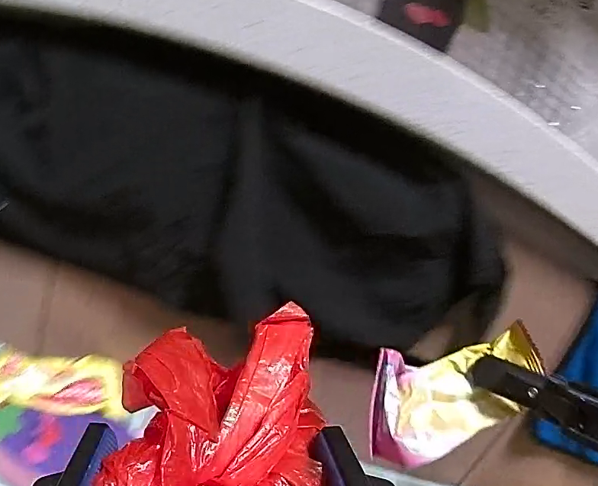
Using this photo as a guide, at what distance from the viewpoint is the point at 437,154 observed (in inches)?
12.55

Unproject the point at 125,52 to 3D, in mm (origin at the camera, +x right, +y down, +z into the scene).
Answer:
(-109, -132, 282)

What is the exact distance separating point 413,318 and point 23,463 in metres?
0.293

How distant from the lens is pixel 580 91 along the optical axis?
88.5cm

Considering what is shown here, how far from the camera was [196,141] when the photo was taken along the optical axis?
0.295 meters

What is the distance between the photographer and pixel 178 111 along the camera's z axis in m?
0.290

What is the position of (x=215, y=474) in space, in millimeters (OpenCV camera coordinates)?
(-16, 47, 86)

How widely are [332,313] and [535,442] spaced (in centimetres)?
28.5

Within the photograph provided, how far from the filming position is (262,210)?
1.020ft

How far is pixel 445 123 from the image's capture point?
0.297 metres

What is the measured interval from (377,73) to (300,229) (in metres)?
0.119

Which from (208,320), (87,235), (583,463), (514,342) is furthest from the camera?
(583,463)

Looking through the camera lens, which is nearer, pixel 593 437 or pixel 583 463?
pixel 593 437

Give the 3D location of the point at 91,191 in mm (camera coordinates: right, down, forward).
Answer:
(-137, -38, 295)

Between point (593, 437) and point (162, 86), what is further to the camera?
point (162, 86)

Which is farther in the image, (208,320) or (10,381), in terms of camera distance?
(208,320)

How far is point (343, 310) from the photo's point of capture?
13.62 inches

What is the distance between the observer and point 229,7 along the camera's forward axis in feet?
0.863

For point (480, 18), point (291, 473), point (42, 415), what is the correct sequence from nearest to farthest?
point (291, 473)
point (42, 415)
point (480, 18)

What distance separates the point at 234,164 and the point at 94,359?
0.629ft

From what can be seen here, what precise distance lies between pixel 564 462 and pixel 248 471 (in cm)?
52.0

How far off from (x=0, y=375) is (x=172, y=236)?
16.2 cm

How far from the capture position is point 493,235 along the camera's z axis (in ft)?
1.104
